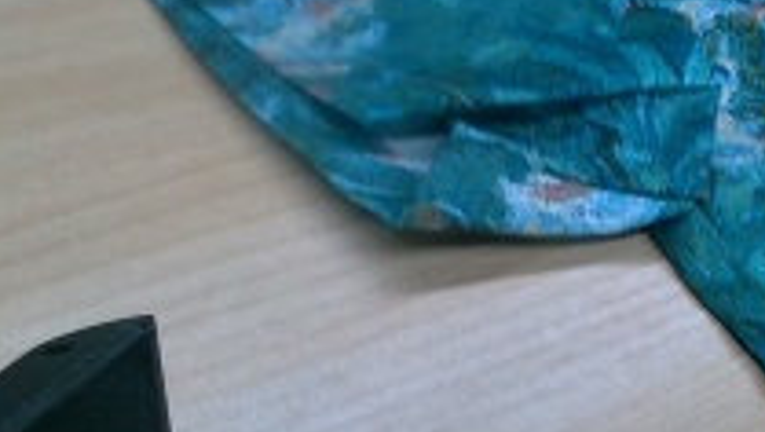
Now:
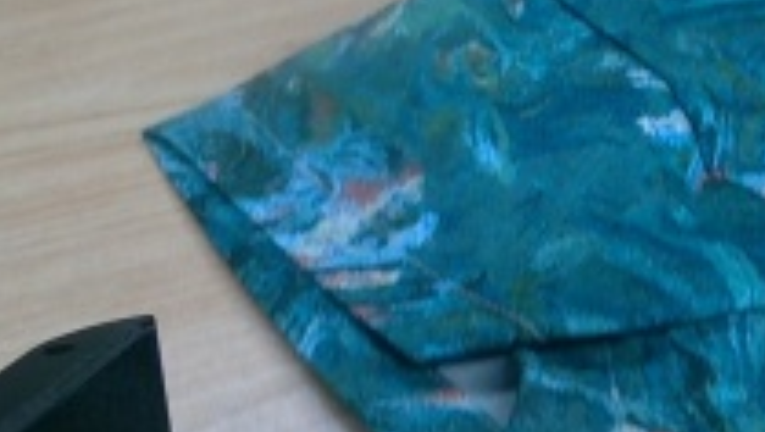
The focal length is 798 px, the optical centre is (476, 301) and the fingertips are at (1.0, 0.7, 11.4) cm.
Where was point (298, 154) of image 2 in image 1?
out of view
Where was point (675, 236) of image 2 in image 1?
[596, 43]
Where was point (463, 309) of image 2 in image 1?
[403, 86]
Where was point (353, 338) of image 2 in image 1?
[307, 113]
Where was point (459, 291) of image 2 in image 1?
[401, 76]
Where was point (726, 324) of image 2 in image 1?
[634, 102]
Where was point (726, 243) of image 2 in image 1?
[639, 43]
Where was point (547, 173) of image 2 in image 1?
out of view
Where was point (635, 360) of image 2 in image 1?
[555, 135]
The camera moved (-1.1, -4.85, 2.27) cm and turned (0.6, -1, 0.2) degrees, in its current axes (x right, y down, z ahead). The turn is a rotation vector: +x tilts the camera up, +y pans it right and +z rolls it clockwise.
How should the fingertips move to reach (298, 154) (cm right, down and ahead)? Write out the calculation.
Match in image 1: out of view, so can't triangulate
Depth ≈ 18.9 cm
Right of the camera = (x − centre x) × depth / focal length = (298 − 476) × 18.9 / 798 = -4.2 cm
Down from the camera = (y − centre y) × depth / focal length = (154 − 301) × 18.9 / 798 = -3.5 cm
From the fingertips = (right, down, depth) − fingertips = (-4.2, -3.5, 18.9) − (1.0, 0.7, 11.4) = (-5.2, -4.2, 7.5) cm
Would closing now pinch that exact spot? no
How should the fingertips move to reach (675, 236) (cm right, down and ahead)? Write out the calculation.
Match in image 1: (596, 43)
Lens distortion: small
With the camera's turn undone = (596, 43) rotated by (-0.6, 1, -0.2) degrees = (609, 51)
Shift in y = 51 − 236 = -185 px
Pixels from centre = 51 − 301 = -250 px
Depth = (focal length × move down − pixels from centre × move ahead) / shift = (798 × (-4.85) − (-250) × 2.27) / (-185) = (-3870.3 − (-567.5)) / (-185) = -3302.8 / (-185) = 17.9 cm
Right of the camera = (x − centre x) × depth / focal length = (675 − 476) × 17.9 / 798 = 4.5 cm
Down from the camera = (y − centre y) × depth / focal length = (236 − 301) × 17.9 / 798 = -1.5 cm
From the fingertips = (right, down, depth) − fingertips = (4.5, -1.5, 17.9) − (1.0, 0.7, 11.4) = (3.5, -2.2, 6.5) cm
Would closing now pinch that exact spot? no
